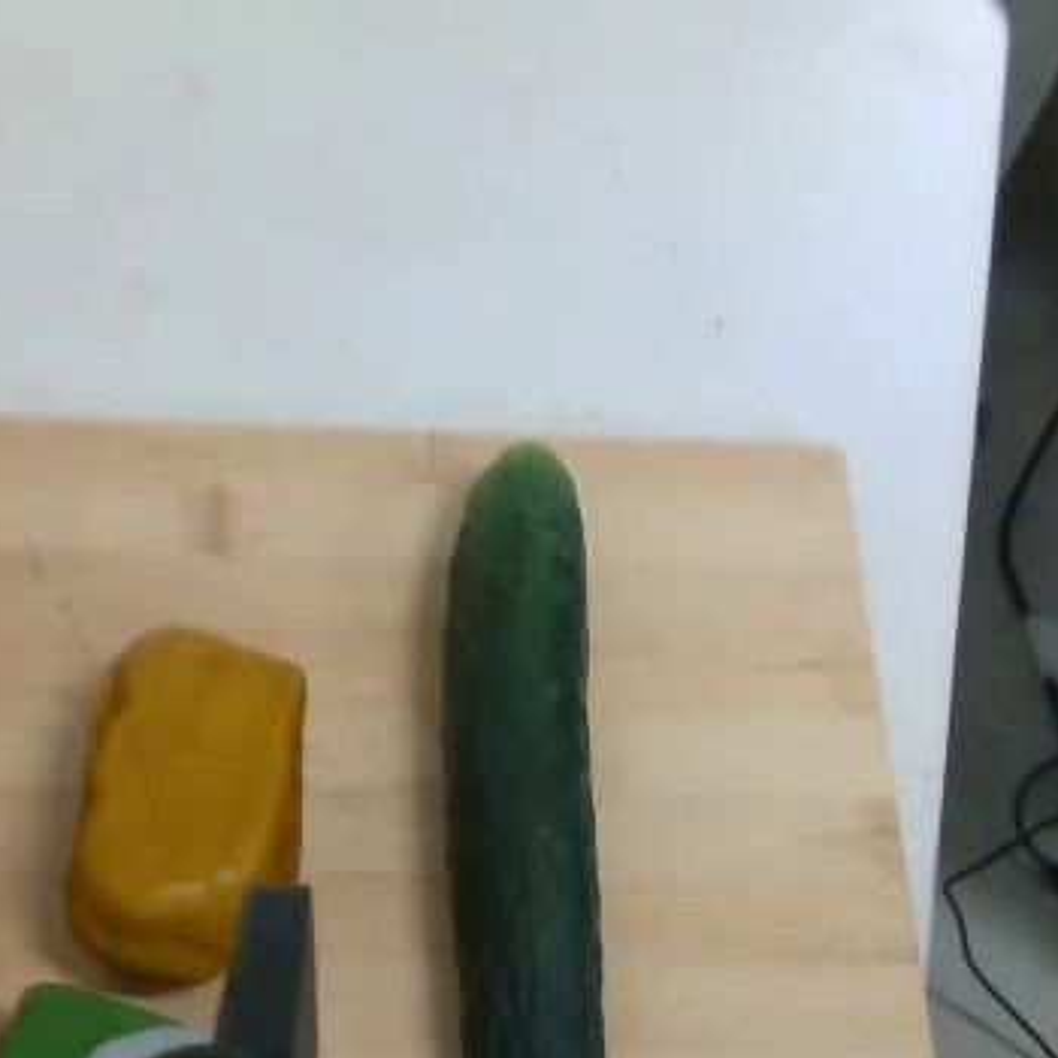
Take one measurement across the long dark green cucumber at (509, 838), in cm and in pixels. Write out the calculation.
Physical size ~ 3.8 cm
Edge pixels: (447, 842), (595, 834)
Apparent size = sqrt((595 - 447)**2 + (842 - 834)**2) = 148 px
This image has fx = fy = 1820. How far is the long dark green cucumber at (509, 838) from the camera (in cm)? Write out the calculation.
Depth = focal length * physical size / apparent size = 1820 * 3.8 / 148 = 46.7 cm
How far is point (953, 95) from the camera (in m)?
0.655
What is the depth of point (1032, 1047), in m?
1.096
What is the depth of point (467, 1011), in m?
0.446
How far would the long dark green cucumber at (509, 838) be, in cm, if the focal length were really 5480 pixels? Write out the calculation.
Depth = focal length * physical size / apparent size = 5480 * 3.8 / 148 = 140.7 cm
